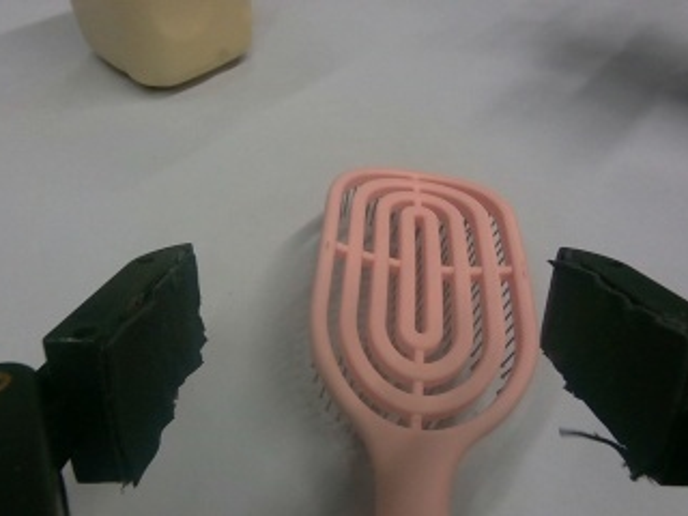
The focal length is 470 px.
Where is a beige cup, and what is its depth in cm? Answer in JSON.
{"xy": [166, 39], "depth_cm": 24.1}
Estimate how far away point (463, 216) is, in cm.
18.4
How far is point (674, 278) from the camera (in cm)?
20.9
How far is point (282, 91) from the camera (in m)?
0.277
